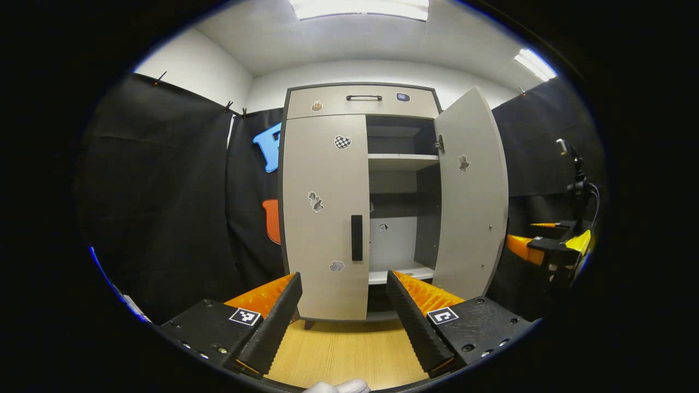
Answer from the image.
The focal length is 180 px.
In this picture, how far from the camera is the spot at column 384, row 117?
48.3 cm
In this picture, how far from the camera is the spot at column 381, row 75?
112.1 cm
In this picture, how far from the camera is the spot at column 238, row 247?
87.7 cm
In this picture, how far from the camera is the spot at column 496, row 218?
24.2 cm
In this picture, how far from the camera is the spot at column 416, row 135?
66.4 cm
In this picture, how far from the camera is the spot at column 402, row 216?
74.9 cm
